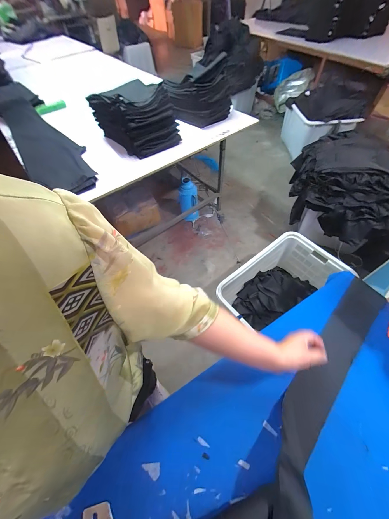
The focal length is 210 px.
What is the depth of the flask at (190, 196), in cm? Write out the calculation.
Opposite edges: (186, 177), (190, 221)
True size ≈ 38.6 cm
Size in pixels = √((190 - 186)² + (221 - 177)²) = 44 px
Depth = focal length · true size / size in pixels = 210 · 38.6 / 44 = 184.2 cm
